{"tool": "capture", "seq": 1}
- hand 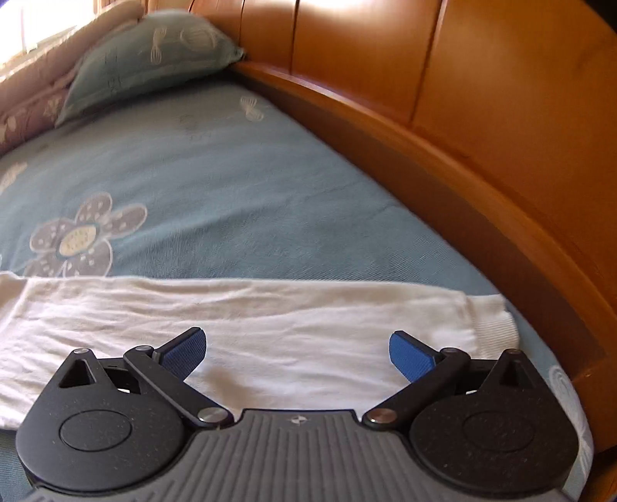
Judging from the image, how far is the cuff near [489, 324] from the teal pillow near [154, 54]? 712 mm
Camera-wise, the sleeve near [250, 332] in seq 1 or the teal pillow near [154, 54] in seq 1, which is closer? The sleeve
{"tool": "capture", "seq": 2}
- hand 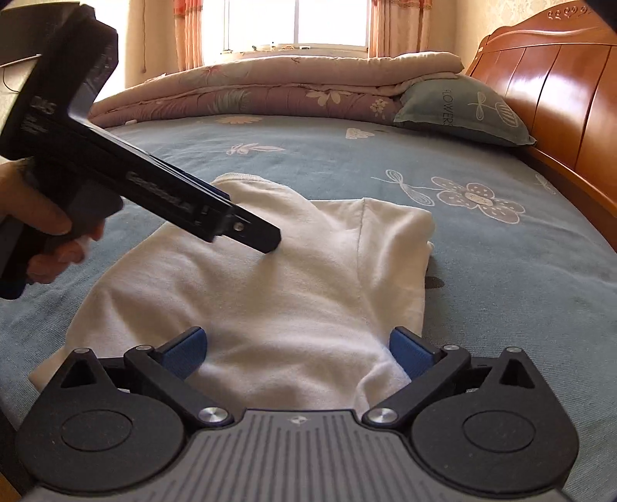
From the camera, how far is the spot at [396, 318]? 144 mm
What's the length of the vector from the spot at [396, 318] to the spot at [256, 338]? 73 mm
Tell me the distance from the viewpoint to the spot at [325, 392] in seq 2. 113 mm
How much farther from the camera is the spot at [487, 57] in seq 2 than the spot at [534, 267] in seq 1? 753 mm
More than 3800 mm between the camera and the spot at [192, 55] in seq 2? No
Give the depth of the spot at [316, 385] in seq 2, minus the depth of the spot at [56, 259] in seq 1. -85 mm
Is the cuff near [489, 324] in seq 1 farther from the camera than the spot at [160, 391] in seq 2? Yes
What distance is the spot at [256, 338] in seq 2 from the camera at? 135 mm
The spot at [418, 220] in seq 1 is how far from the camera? 252 mm
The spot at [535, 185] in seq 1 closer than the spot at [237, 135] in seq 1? Yes
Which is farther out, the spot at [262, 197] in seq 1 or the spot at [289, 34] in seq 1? The spot at [289, 34] in seq 1
